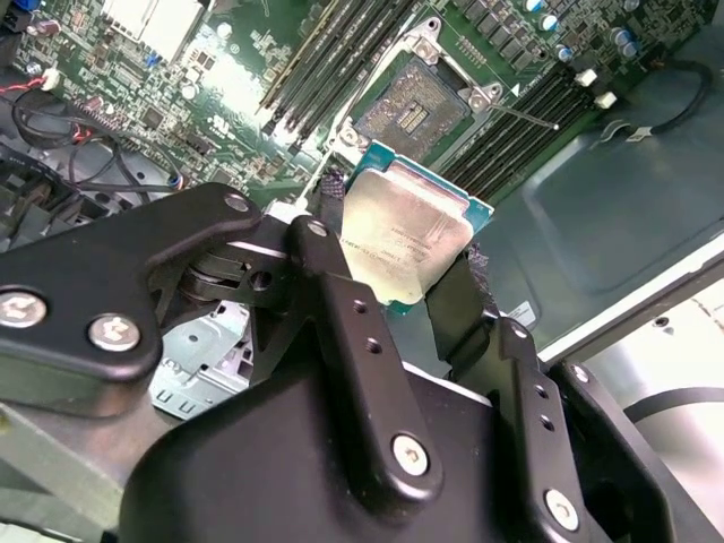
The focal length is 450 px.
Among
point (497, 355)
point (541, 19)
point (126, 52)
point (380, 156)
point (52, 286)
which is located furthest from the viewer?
point (126, 52)

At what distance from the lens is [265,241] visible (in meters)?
0.11

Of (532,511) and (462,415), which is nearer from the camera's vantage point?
(532,511)

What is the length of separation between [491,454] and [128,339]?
2.48 inches

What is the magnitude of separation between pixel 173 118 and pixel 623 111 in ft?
0.95

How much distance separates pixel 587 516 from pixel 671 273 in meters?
0.14

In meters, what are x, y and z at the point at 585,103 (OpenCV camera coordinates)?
(0.142, -0.105, 0.281)

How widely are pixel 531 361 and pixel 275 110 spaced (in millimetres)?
241

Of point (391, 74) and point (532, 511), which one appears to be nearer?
point (532, 511)

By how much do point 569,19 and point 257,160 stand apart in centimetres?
21.3

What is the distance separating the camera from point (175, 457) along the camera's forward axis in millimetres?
54

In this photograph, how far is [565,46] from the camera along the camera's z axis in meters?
0.26

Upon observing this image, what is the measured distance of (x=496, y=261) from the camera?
0.961 ft

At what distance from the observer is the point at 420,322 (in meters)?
0.33

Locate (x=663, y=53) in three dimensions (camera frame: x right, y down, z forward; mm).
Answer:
(180, -128, 263)

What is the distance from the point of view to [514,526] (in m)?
0.07

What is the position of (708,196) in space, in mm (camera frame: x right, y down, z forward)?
(153, -32, 195)

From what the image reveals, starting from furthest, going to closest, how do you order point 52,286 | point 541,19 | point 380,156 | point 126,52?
1. point 126,52
2. point 541,19
3. point 380,156
4. point 52,286

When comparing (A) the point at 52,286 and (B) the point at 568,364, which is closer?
(A) the point at 52,286

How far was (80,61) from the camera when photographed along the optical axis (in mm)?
280

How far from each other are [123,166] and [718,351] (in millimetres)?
480

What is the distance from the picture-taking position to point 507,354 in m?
0.11

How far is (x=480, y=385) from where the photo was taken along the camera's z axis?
10.7 cm
